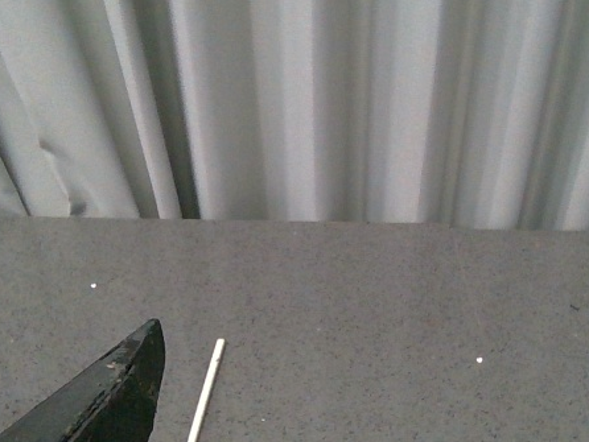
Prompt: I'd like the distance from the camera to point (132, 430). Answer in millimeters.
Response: 88

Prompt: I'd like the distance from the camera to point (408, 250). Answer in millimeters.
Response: 632

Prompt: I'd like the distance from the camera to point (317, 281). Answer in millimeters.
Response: 583

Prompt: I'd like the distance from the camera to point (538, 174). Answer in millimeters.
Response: 668

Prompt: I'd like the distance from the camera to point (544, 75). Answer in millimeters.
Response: 575

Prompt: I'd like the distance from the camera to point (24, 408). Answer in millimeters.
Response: 455

